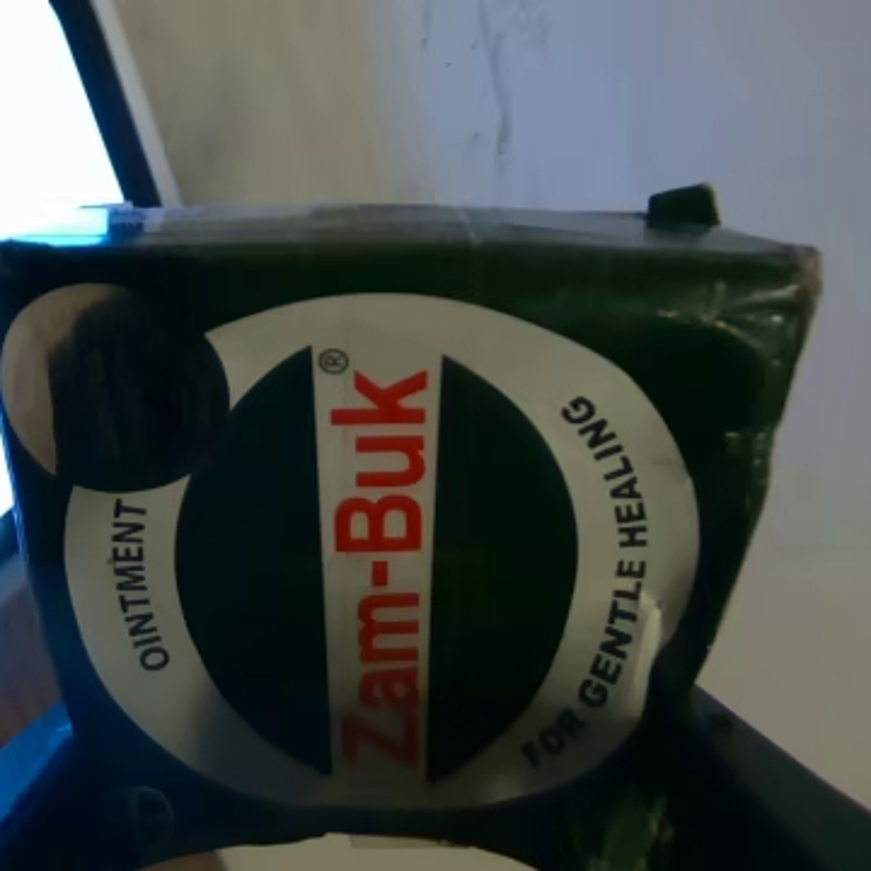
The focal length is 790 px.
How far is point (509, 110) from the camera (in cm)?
13.8
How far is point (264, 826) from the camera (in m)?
0.075
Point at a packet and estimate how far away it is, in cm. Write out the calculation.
Position in the image: (388, 424)
Edge pixels: (23, 550), (753, 523)
Size in pixels = sqrt((753 - 23)^2 + (550 - 523)^2) = 730 px
Physical size: about 6.0 cm
Distance = focal length * physical size / size in pixels = 790 * 6.0 / 730 = 6.5 cm
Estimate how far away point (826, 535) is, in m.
0.180
